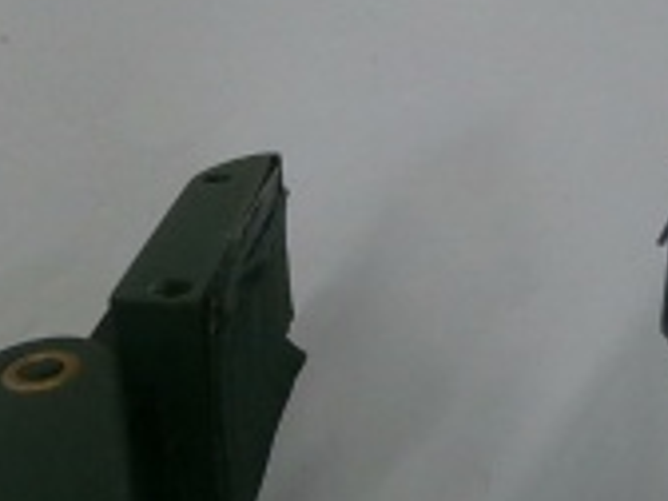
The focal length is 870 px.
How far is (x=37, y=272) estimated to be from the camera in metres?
0.14

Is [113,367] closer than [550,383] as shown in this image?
Yes

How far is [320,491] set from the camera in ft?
0.43

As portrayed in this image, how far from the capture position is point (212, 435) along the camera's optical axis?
3.20 inches

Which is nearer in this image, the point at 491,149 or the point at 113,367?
the point at 113,367

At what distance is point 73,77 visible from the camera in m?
0.15

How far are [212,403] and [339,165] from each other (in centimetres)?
7.1

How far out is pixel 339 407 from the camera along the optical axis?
13.4 cm

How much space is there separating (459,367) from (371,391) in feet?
0.05

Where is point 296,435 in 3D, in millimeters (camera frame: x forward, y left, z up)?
(133, 5, -28)

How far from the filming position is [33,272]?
0.14m

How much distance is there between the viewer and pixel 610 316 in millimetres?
140

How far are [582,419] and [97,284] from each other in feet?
0.26

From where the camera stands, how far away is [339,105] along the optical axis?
0.15 meters

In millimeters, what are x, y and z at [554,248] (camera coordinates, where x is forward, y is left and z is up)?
(143, -37, 0)

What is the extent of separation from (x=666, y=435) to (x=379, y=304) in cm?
5.1

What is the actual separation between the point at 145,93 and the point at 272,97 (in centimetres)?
2.1

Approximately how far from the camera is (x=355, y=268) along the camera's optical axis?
0.460 feet

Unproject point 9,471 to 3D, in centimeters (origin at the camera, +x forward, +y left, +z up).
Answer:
(6.7, 2.4, -1.6)

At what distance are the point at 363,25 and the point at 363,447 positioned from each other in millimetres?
72

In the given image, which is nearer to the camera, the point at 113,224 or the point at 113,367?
the point at 113,367
